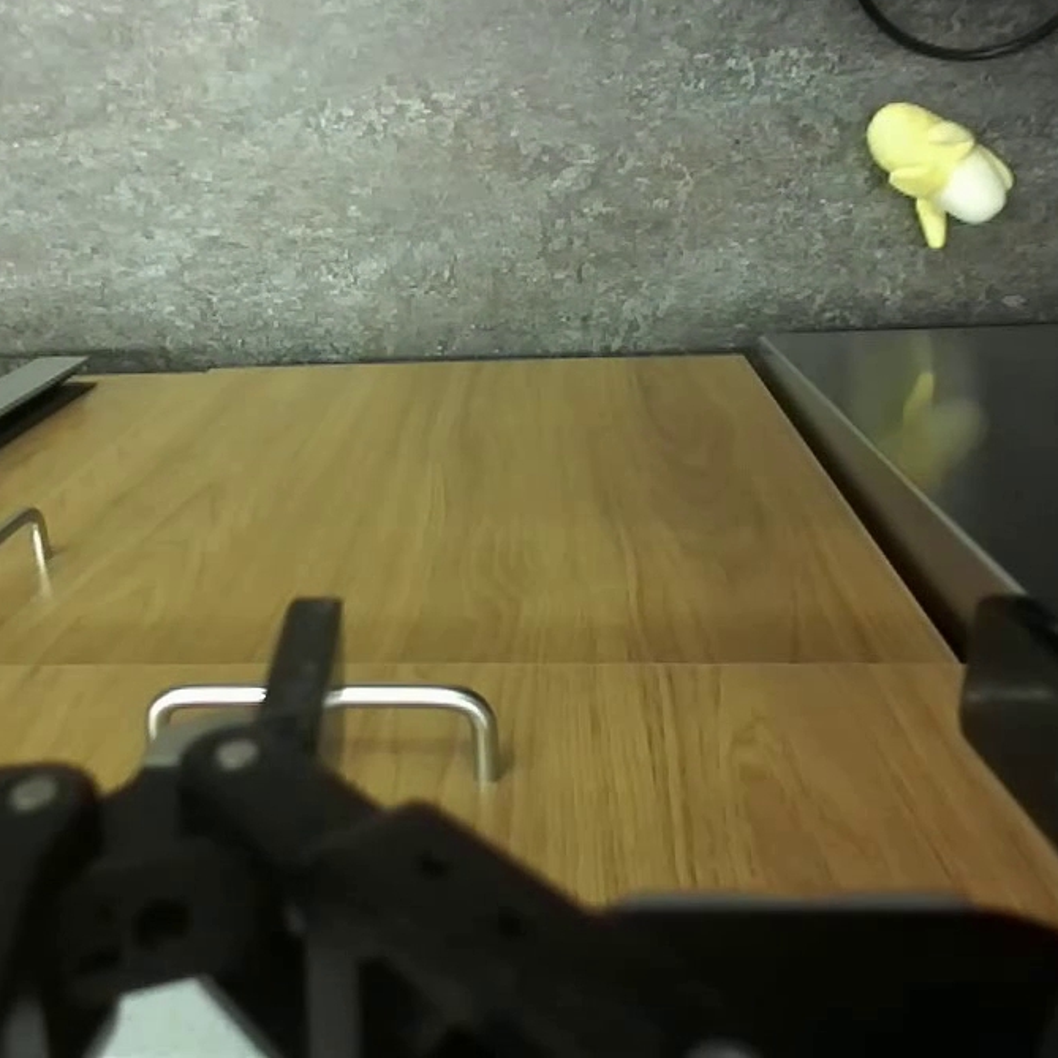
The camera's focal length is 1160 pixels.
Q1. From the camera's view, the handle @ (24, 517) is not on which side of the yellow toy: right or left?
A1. right

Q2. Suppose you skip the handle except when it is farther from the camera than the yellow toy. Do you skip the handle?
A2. yes

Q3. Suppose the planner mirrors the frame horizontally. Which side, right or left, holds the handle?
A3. right

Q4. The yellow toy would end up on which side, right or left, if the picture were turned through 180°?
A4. left

